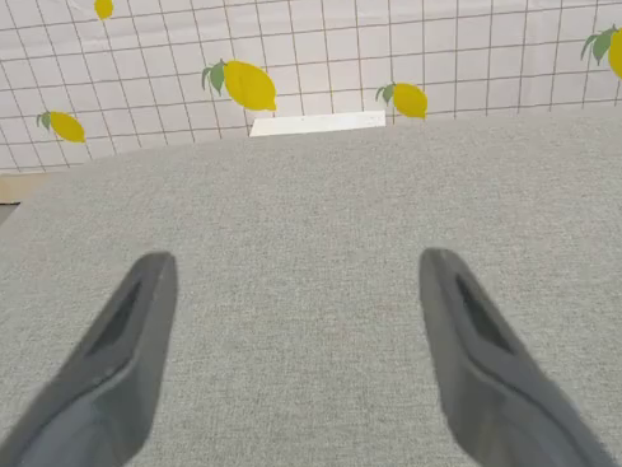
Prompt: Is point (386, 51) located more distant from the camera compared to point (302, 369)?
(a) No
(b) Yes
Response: (b) Yes

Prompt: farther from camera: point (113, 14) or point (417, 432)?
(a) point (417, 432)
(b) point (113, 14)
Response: (b) point (113, 14)

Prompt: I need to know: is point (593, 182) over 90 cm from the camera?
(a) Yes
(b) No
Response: (b) No

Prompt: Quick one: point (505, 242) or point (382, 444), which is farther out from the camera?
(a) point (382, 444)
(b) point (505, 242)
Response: (b) point (505, 242)

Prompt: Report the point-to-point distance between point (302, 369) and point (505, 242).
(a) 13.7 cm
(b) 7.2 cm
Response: (a) 13.7 cm

